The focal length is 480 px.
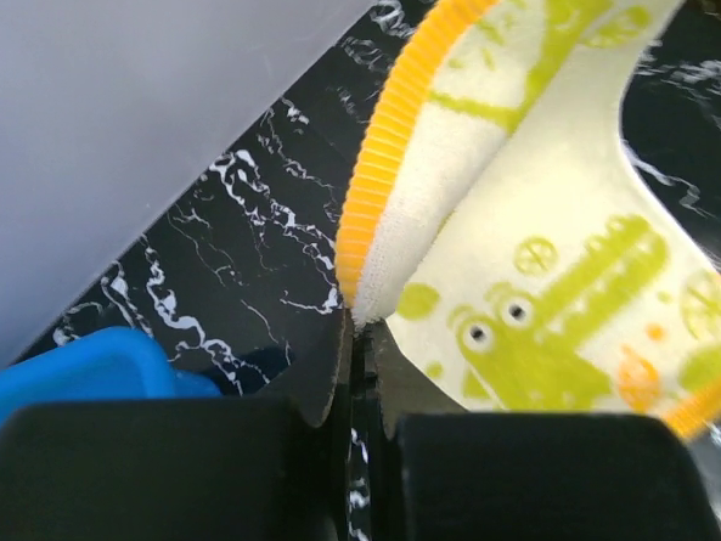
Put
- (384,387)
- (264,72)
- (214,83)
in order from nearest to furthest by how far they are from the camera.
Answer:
(384,387) < (214,83) < (264,72)

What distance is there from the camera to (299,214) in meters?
0.436

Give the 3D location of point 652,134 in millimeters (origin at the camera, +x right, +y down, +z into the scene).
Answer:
(233, -109, 371)

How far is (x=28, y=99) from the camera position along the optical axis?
12.38 inches

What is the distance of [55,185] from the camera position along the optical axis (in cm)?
37.5

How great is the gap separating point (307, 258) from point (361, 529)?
0.224 metres

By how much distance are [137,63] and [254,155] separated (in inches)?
5.32

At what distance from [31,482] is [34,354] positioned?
1.794 ft

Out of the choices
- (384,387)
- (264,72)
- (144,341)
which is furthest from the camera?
(264,72)

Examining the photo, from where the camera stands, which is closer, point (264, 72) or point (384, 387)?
point (384, 387)

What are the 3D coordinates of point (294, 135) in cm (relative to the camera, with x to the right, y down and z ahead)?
(-6.3, -12.9, 45.4)

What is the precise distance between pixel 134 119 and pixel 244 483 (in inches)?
16.24

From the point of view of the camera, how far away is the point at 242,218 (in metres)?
0.450

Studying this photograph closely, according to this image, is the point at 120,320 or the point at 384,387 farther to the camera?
the point at 120,320

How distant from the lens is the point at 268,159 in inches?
17.96

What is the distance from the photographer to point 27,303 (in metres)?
0.443

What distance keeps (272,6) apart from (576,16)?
32.1 centimetres

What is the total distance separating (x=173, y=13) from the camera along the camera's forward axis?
1.109 ft

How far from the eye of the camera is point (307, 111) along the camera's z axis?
0.457 metres

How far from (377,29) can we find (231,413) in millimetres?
488

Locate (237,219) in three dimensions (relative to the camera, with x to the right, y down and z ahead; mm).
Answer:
(-116, -48, 451)

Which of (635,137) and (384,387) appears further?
(635,137)

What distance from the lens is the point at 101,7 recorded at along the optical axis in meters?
0.304
